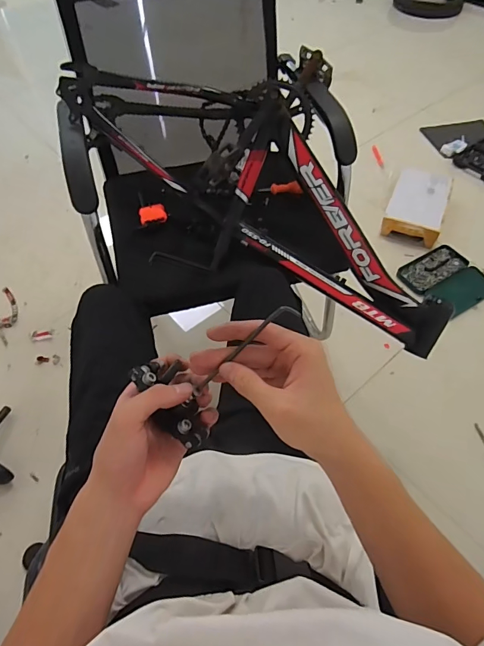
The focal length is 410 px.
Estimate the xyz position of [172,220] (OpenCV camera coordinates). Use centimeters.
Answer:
(-15.0, -21.9, 87.1)

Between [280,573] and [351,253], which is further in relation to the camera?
[351,253]

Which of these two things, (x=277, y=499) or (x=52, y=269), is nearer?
(x=277, y=499)

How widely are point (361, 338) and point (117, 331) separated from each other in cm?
79.8

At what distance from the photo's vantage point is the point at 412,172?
153.3 centimetres

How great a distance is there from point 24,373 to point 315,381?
1105 millimetres

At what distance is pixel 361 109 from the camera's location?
2.016 meters

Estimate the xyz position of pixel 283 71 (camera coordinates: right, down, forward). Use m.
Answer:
(0.095, -0.576, 0.929)

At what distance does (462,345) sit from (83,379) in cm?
106.4

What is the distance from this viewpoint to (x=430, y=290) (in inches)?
52.34

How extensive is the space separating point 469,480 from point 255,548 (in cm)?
89.6

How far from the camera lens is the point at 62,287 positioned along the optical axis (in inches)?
52.52

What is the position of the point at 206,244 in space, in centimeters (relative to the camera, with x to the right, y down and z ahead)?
(-7.6, -16.6, 85.9)

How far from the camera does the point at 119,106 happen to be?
86.0 cm

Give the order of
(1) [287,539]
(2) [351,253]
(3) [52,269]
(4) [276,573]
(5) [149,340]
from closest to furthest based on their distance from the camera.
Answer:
(4) [276,573] → (1) [287,539] → (5) [149,340] → (2) [351,253] → (3) [52,269]

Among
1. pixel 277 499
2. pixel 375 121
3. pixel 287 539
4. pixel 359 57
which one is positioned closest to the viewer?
pixel 287 539

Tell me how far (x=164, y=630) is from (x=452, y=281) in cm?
136.3

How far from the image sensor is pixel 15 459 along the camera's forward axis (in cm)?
103.8

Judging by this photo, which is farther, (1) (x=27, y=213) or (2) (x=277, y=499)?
(1) (x=27, y=213)

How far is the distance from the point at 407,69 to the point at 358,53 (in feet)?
1.008

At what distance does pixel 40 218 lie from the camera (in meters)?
1.541

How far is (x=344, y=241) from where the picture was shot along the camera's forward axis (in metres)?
0.782

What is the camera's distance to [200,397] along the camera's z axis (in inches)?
14.22
